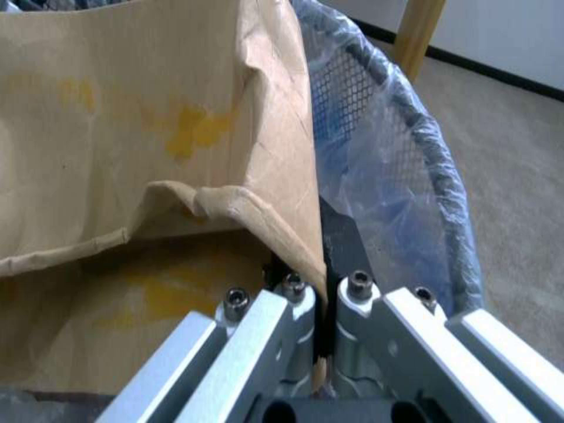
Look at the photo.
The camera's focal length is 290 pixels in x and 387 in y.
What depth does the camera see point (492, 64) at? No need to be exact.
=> 5 ft
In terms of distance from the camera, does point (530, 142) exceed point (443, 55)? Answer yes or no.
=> no
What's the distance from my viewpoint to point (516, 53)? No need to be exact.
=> 5 ft
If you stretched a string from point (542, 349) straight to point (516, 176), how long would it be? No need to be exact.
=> 2 ft
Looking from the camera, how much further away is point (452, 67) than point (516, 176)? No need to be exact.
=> 2 ft
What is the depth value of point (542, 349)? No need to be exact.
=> 2 ft
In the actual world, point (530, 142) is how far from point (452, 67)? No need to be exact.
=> 2 ft
